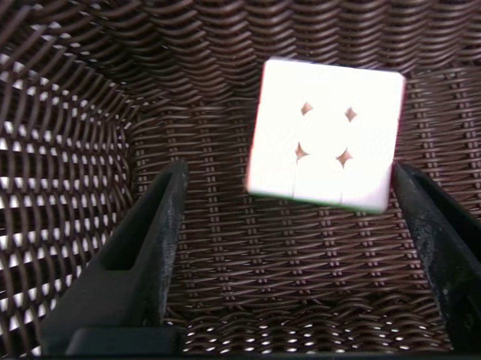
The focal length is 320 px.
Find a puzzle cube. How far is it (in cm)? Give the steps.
Pixel: (325, 135)
Endpoints: (255, 123), (395, 144)
Size in the image = √((395 − 255)² + (144 − 123)²) = 142 px
Real size ≈ 6.2 cm
Depth = focal length × real size ÷ size in the image = 320 × 6.2 ÷ 142 = 14.0 cm
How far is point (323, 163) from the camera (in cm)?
14.1
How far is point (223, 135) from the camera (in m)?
0.203
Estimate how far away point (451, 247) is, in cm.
8.6
